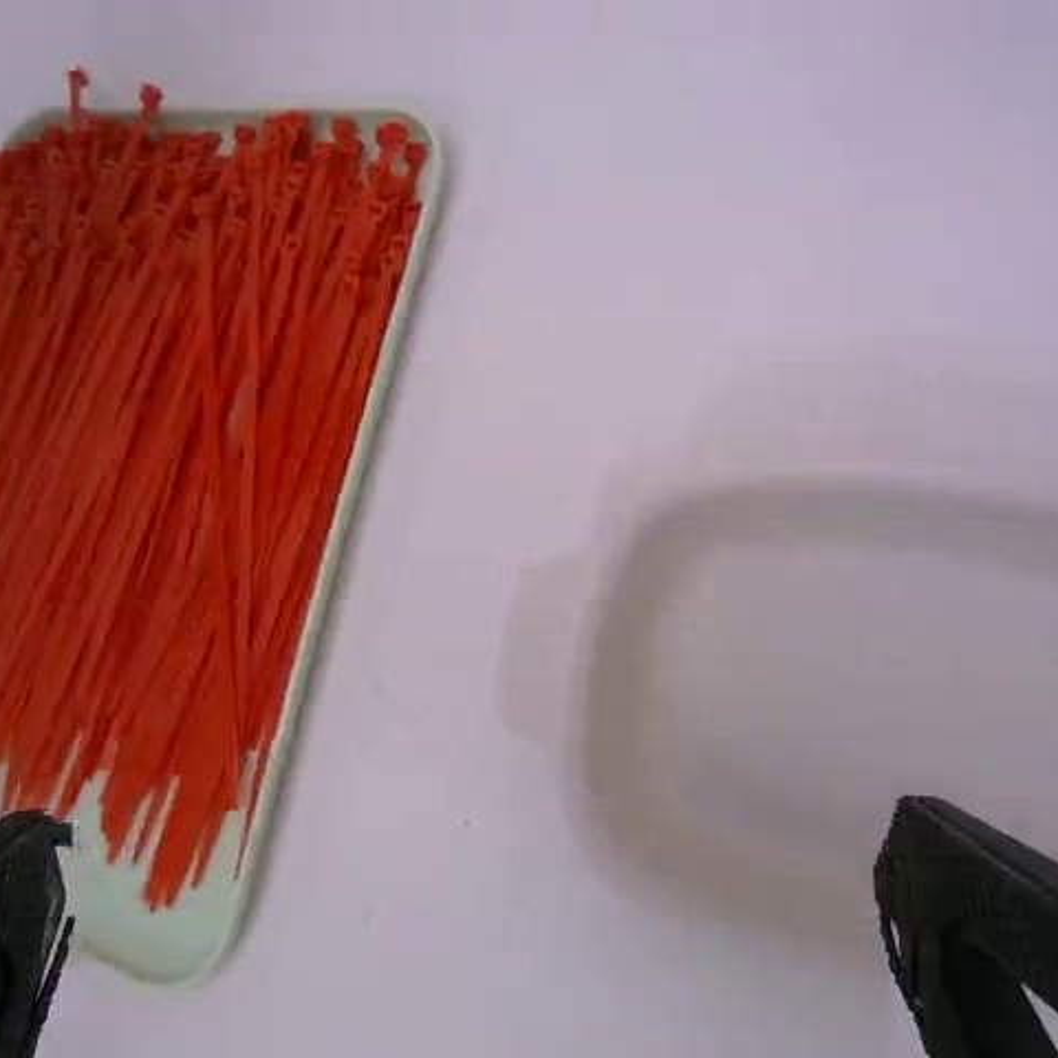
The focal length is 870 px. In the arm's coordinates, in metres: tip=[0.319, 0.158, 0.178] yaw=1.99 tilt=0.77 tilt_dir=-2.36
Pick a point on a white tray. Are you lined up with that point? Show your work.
White tray: pixel (644, 664)
Where the gripper would land, going straight down: (684, 794)
Error right in the picture ≈ -0.011 m
Error up in the picture ≈ 0.044 m
Picture right, in the arm's axes = (cos(yaw), sin(yaw)) = (cos(1.99), sin(1.99)) = (-0.407, 0.913)
Picture up, in the arm's axes = (-sin(yaw), cos(yaw)) = (-0.913, -0.407)
Move = error right * picture right + error up * picture up = -0.011 * (-0.407, 0.913) + 0.044 * (-0.913, -0.407) = (-0.036, -0.028) m
Goal = tip + move = (0.319, 0.158) + (-0.036, -0.028) = (0.283, 0.130) m
Length of the move = sqrt((-0.036)^2 + (-0.028)^2) = 0.046 m
Lined up (within 0.02 m)? 0.046 >= 0.02, so no
